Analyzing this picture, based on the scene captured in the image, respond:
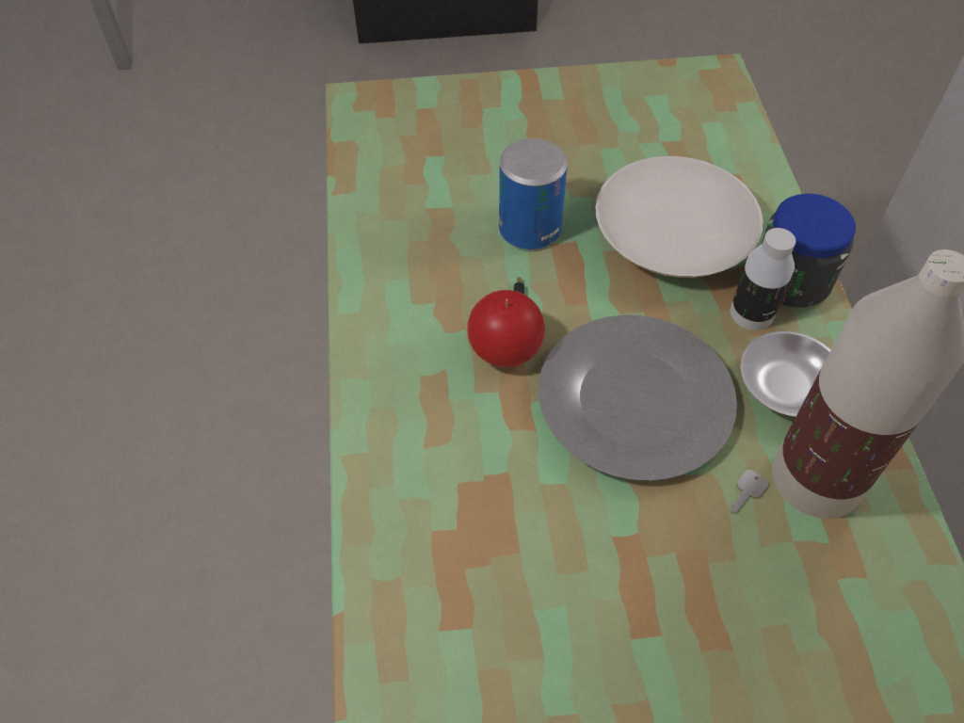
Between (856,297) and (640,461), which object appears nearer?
(640,461)

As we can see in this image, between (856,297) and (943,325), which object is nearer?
(943,325)

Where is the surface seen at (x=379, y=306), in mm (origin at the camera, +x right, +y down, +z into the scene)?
(-114, -61, 1009)

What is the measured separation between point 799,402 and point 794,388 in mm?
18

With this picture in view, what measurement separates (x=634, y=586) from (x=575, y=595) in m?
0.055

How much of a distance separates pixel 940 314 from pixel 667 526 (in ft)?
1.051

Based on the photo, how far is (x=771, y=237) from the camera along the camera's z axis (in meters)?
0.904

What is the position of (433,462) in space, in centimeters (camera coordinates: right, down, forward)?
(-4.8, 10.0, 89.5)

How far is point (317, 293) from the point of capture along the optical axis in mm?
2085

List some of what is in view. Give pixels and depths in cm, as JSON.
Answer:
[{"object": "bowl", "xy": [679, 216], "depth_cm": 108.0}]

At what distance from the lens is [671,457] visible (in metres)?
0.883

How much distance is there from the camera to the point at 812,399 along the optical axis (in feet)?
2.537

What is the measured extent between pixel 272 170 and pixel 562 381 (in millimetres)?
1600

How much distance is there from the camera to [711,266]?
1022mm

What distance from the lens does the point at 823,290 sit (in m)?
0.979

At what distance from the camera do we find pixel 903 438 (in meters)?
0.744

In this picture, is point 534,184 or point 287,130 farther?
point 287,130

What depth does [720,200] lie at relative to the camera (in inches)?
42.48
